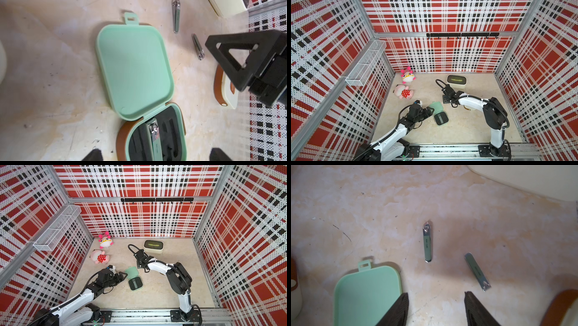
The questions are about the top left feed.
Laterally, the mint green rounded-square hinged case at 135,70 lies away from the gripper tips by 2.5 cm left.
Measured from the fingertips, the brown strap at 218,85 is 30.4 cm away.
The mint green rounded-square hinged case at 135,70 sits 18.3 cm from the camera.
